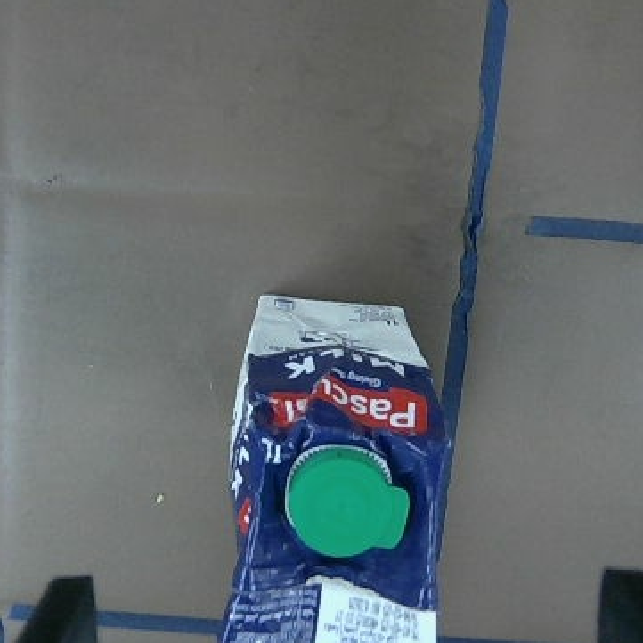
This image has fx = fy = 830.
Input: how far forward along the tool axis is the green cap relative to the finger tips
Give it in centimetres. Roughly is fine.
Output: Close to 8 cm.
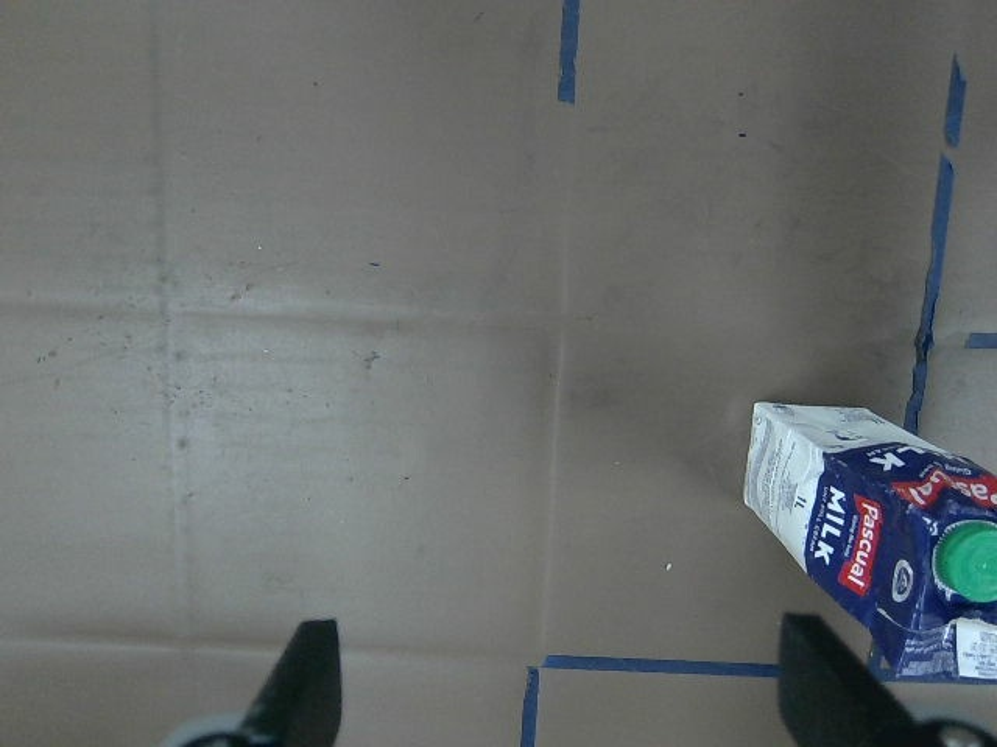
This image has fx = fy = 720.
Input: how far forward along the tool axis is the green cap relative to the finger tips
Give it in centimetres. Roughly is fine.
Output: Close to 12 cm.
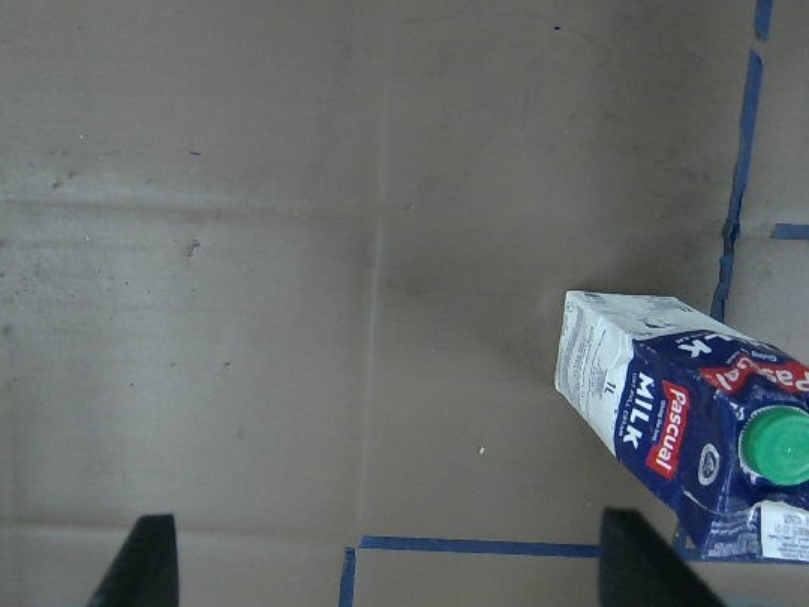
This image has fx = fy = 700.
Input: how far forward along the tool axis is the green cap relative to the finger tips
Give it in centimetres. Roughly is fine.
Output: Close to 12 cm.
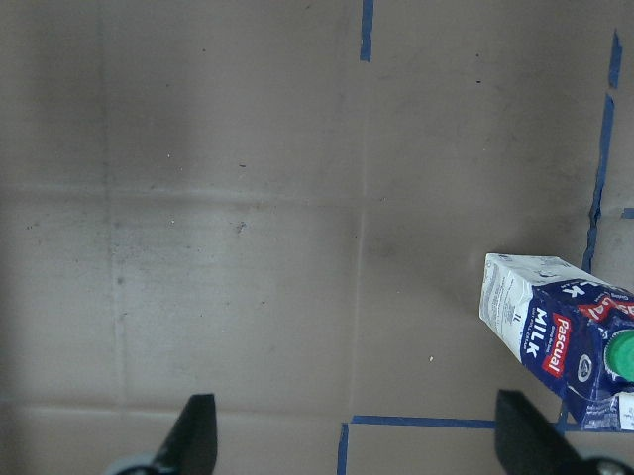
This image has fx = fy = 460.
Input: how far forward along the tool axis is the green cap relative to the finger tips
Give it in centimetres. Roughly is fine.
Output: Close to 12 cm.
